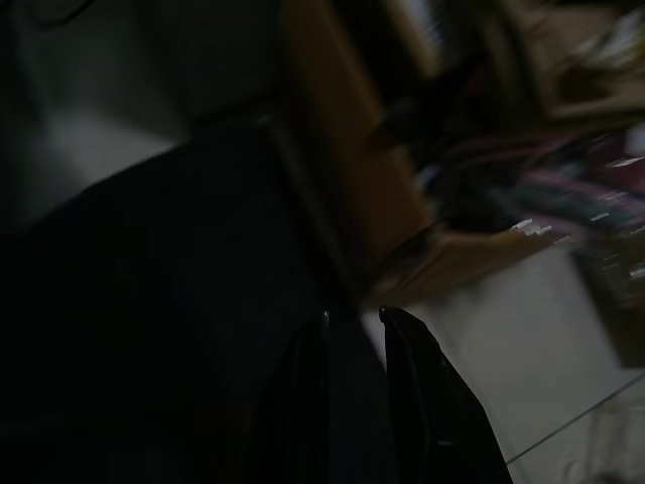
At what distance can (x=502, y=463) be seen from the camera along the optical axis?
0.069 metres

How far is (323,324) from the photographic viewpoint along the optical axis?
9.9 cm

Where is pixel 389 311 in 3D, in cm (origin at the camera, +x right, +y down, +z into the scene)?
(1.7, 1.9, 10.6)

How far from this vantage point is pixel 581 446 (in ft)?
1.585

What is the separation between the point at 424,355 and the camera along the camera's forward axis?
84 mm

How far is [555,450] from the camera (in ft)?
1.586

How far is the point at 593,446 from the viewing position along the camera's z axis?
0.483m

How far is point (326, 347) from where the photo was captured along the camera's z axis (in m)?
0.089

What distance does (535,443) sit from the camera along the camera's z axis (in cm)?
48.5

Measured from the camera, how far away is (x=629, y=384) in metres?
0.496
